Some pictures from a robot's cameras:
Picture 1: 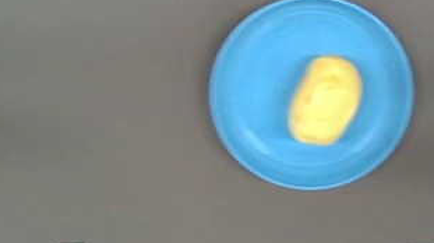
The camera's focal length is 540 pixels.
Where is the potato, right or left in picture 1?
right
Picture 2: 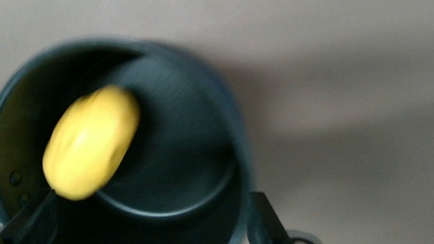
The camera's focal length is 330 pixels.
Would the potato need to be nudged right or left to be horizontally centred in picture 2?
right
